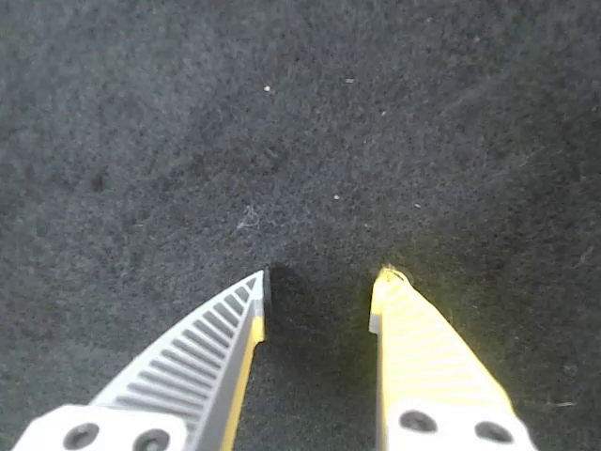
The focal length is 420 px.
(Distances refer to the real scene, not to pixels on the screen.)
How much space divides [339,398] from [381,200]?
0.079 metres

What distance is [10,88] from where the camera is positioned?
148 mm

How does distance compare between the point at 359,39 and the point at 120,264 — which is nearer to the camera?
the point at 359,39

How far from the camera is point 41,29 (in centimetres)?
14.3

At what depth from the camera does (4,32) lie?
144 millimetres

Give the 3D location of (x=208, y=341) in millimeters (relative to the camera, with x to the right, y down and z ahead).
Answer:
(-22, 28, 103)

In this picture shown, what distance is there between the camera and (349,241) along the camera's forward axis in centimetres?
15.1

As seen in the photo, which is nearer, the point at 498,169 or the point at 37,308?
the point at 498,169

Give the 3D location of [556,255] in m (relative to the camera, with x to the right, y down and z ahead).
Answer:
(0.088, 0.010, 0.146)

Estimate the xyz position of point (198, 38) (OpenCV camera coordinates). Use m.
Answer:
(-0.033, -0.061, 0.139)

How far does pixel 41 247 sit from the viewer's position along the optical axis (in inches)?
6.33

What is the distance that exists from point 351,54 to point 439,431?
11.1 cm

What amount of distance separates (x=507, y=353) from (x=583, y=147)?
7.6cm

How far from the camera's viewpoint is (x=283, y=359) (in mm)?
163

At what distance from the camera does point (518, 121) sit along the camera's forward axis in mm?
137

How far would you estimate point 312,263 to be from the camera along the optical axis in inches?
6.06

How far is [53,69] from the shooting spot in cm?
14.5

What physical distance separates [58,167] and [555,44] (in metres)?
0.171

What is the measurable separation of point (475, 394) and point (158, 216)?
0.117 m

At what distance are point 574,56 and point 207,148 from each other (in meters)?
0.121

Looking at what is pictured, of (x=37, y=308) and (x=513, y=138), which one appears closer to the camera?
(x=513, y=138)
